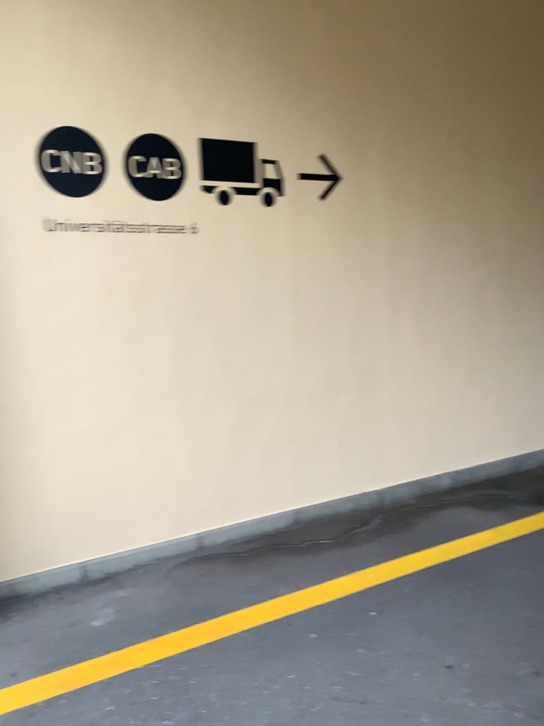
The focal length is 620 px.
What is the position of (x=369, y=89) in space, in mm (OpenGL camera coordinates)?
(579, 1616, -3660)

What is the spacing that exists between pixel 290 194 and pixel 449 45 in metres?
1.50

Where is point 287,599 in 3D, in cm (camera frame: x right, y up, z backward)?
(7, -108, -286)

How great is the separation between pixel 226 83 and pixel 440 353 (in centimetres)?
214

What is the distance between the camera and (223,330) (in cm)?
340

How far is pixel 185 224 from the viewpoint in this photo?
10.6 feet

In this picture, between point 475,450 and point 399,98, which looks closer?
point 399,98

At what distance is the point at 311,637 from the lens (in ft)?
8.43

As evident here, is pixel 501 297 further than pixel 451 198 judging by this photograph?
Yes

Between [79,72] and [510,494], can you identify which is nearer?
[79,72]

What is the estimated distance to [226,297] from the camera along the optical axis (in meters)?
3.39

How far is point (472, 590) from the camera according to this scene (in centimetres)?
292

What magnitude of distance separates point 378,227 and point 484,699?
2573 millimetres

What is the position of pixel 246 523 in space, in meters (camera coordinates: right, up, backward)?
(-0.14, -0.92, -3.59)

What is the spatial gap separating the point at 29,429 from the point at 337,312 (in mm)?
1832

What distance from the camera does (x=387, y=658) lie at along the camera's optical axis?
241cm

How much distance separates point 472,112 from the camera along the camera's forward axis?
403cm

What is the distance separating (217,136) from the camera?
10.7ft

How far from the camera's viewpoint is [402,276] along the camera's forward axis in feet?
12.9

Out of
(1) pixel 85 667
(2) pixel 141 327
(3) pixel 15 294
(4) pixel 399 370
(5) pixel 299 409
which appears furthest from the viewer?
(4) pixel 399 370

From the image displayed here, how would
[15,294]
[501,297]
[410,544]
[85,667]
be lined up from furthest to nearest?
[501,297]
[410,544]
[15,294]
[85,667]

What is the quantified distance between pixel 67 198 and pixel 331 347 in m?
1.69

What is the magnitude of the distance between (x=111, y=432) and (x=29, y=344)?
23.6 inches
